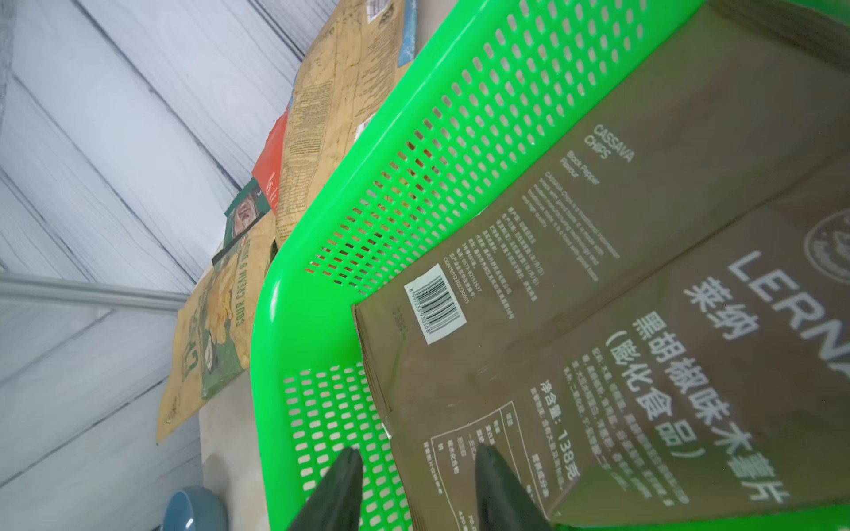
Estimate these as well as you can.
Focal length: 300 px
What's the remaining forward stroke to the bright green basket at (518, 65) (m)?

About 0.124 m

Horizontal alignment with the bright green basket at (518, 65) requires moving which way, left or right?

Right

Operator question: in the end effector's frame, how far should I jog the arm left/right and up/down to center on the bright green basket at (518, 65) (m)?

0.050 m right, 0.113 m up

